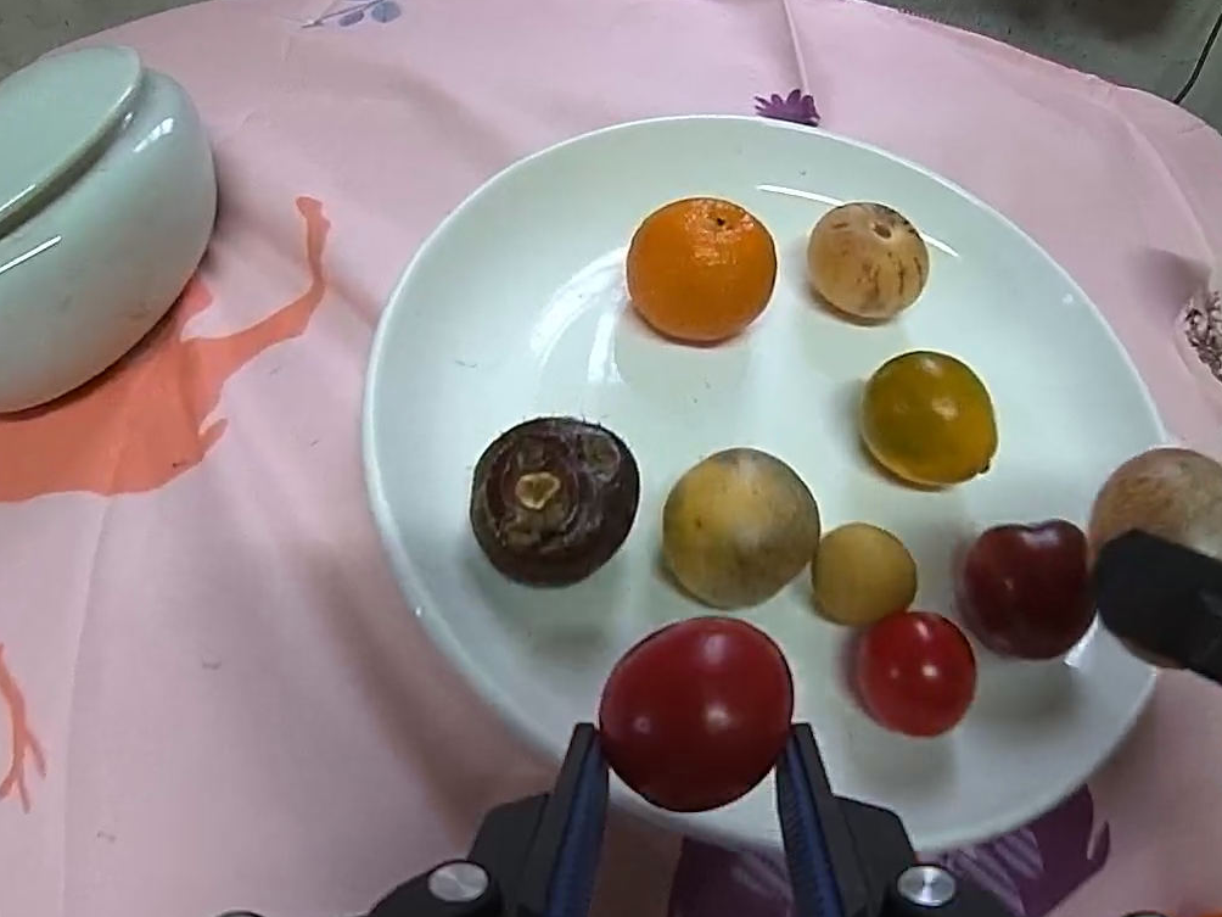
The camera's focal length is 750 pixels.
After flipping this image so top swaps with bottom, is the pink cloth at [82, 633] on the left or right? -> left
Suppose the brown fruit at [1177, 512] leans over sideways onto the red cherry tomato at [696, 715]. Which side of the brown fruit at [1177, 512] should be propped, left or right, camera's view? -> left
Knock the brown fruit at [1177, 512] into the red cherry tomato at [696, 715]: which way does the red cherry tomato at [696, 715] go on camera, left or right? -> left
